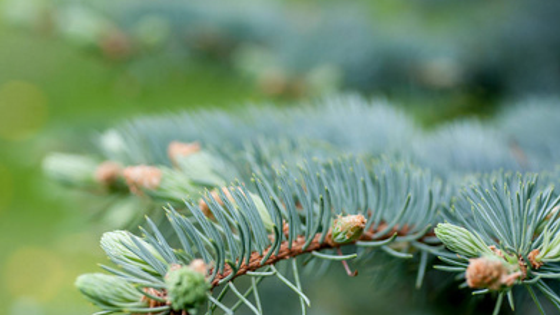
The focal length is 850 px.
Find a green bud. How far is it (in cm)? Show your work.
Position in the image: (109, 291)
Edge pixels: (76, 281), (145, 305)
Apparent size = sqrt((145 - 76)^2 + (305 - 281)^2) = 73 px
Actual size: about 2.2 cm
Depth = focal length * actual size / apparent size = 850 * 2.2 / 73 = 25.6 cm
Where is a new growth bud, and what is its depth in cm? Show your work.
Position in the image: (490, 274)
Edge pixels: (467, 271), (520, 277)
Apparent size = sqrt((520 - 467)^2 + (277 - 271)^2) = 53 px
Actual size: about 1.6 cm
Depth = focal length * actual size / apparent size = 850 * 1.6 / 53 = 25.7 cm
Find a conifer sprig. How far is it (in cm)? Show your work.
Position in the image: (249, 252)
Edge pixels: (100, 312), (427, 172)
Apparent size = sqrt((427 - 100)^2 + (312 - 172)^2) = 356 px
Actual size: about 12.0 cm
Depth = focal length * actual size / apparent size = 850 * 12.0 / 356 = 28.7 cm
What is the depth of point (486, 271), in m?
0.256
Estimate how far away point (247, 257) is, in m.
0.280
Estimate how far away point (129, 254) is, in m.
0.272
